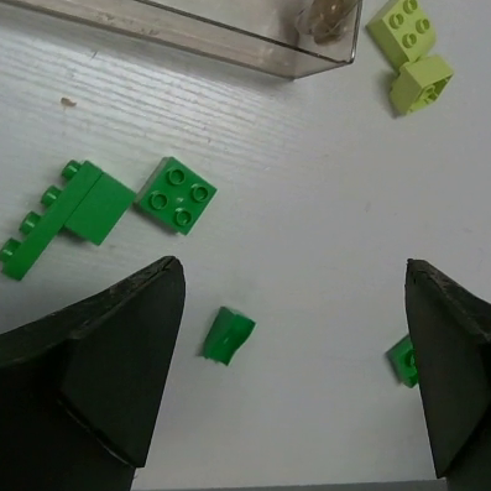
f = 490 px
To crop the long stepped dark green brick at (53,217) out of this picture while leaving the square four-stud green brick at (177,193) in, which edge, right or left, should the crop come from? Left.
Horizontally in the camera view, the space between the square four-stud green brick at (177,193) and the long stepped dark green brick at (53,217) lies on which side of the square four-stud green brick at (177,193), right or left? Left.
